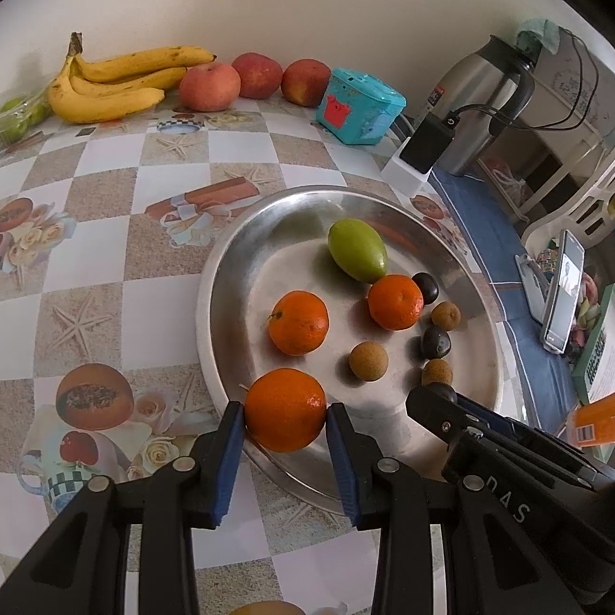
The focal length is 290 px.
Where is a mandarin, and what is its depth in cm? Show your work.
Pixel: (299, 321)
Opposite edges: (284, 353), (313, 294)
Size in the image = sqrt((313 - 284)^2 + (353 - 294)^2) = 66 px
True size: about 3.7 cm
Depth = focal length * true size / size in the image = 290 * 3.7 / 66 = 16.3 cm
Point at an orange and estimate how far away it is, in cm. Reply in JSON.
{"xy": [286, 404], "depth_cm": 10.5}
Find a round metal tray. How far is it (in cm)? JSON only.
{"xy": [273, 250], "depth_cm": 20.1}
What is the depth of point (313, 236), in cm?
21.7
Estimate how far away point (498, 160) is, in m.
0.422
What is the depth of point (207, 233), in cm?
20.1
